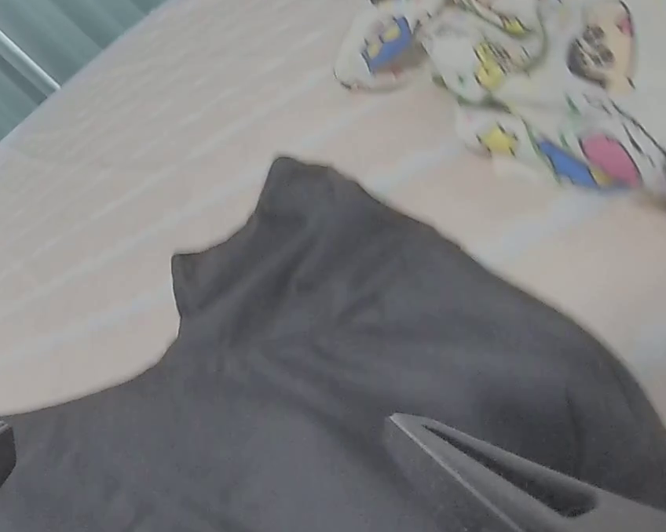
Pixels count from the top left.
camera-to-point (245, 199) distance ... 31.2 cm.
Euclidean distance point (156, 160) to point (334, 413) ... 34.5 cm.
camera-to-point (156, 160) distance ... 41.2 cm.
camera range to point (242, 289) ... 24.3 cm.
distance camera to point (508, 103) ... 21.6 cm.
